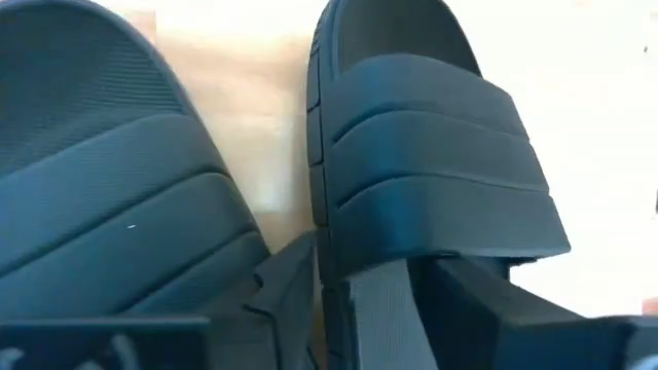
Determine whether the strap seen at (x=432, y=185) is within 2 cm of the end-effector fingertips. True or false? False
